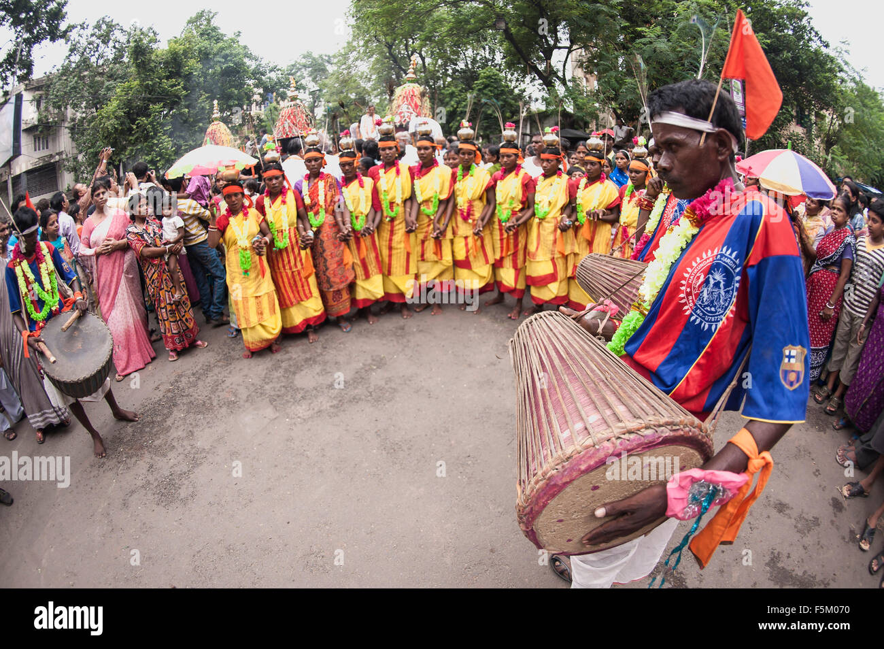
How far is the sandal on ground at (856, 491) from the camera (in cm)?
376.4
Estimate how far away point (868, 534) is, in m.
3.391
